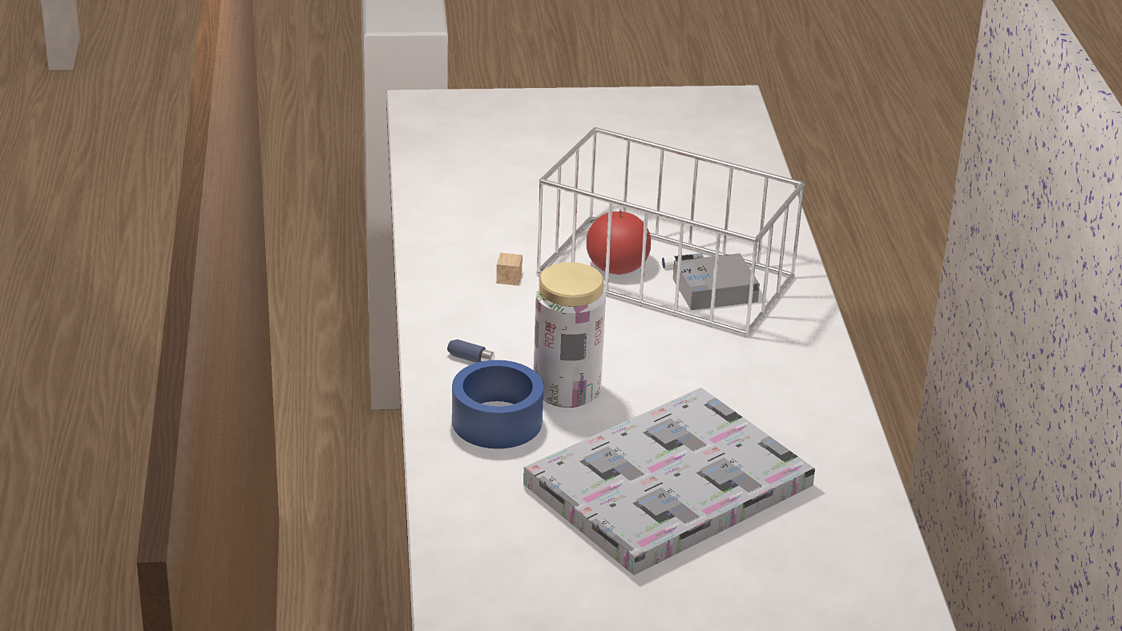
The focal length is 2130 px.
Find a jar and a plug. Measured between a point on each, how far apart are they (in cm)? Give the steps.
Jar: pixel (570, 333), depth ≈ 230.2 cm
Plug: pixel (470, 351), depth ≈ 242.0 cm
Gap across the image ≈ 11.5 cm
Depth gap = 242.0 - 230.2 = 11.8 cm
Distance = √(gap across the image² + depth gap²) = √(11.5² + 11.8²) = 16.5 cm
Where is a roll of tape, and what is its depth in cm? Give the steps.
Pixel: (496, 419)
Opposite edges: (452, 404), (542, 404)
Apparent size = 542 - 452 = 90 px
Physical size ≈ 9.7 cm
Distance from the camera = focal length · physical size / apparent size = 2130 · 9.7 / 90 = 229.6 cm
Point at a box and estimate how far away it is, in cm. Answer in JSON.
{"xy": [726, 281], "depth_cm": 254.2}
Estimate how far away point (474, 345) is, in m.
2.424
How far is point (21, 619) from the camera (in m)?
3.184
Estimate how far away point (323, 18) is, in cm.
492.8
